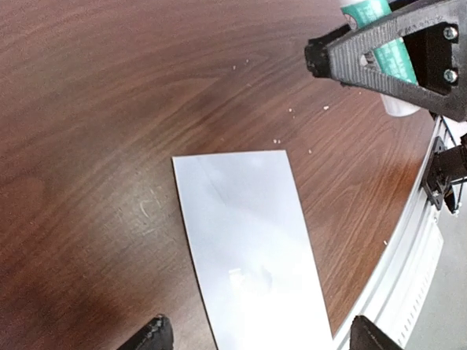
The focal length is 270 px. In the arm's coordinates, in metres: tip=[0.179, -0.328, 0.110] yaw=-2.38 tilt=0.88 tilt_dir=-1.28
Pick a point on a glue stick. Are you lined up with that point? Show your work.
Glue stick: at (362, 11)
Spot straight below the gripper: (193, 306)
Gap right in the image ≈ 0.020 m
Gap up in the image ≈ 0.129 m
Image right, in the arm's axes = (cos(yaw), sin(yaw)) = (cos(-2.38), sin(-2.38)) = (-0.724, -0.690)
Image up, in the arm's axes = (-sin(yaw), cos(yaw)) = (0.690, -0.724)
Move = gap right × image right + gap up × image up = 0.020 × (-0.724, -0.690) + 0.129 × (0.690, -0.724) = (0.075, -0.107) m
New position = tip + move = (0.179, -0.328) + (0.075, -0.107) = (0.254, -0.435) m
Length of the move = √(0.075² + (-0.107)²) = 0.131 m
Lined up (within 0.02 m)? 0.131 ≥ 0.02, so no
